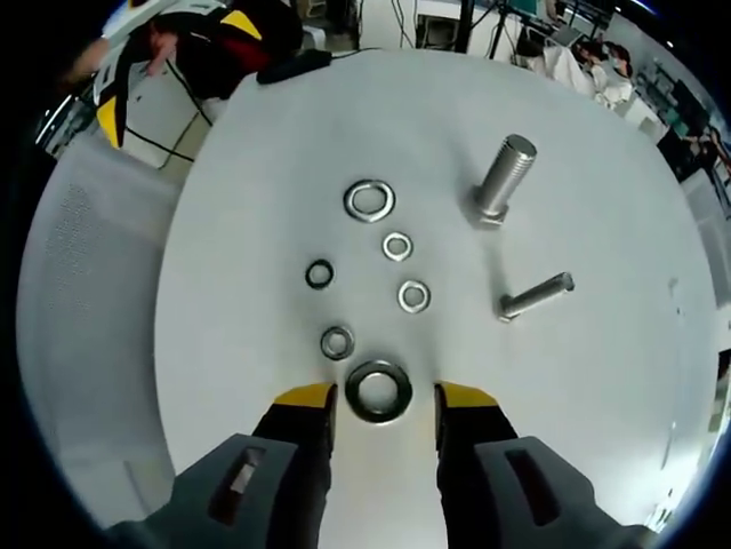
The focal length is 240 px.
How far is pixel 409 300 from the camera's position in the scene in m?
0.141

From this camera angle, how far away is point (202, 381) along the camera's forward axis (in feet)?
0.415

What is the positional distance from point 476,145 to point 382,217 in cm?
11.9

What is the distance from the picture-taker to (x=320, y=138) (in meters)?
0.185

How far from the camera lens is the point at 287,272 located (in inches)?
5.83

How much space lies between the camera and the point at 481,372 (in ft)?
0.417

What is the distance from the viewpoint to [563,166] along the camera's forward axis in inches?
7.00

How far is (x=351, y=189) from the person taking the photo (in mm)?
164

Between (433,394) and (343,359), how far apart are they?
5.5 cm

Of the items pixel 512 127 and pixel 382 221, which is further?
pixel 512 127

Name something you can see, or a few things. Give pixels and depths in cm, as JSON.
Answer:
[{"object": "large washer", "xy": [379, 390], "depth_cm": 12.6}, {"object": "small washer", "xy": [335, 342], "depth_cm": 13.5}]

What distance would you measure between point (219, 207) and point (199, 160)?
98 millimetres

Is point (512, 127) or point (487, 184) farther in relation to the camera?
point (512, 127)

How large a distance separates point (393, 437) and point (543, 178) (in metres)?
0.239

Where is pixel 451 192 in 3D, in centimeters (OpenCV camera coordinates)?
(5.6, -6.4, 16.3)

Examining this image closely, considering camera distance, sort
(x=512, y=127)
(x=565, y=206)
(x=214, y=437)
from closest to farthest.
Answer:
(x=214, y=437) → (x=565, y=206) → (x=512, y=127)

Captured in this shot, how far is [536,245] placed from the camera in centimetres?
15.0

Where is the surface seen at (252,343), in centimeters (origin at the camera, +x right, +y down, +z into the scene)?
(-7.6, 4.0, 13.5)
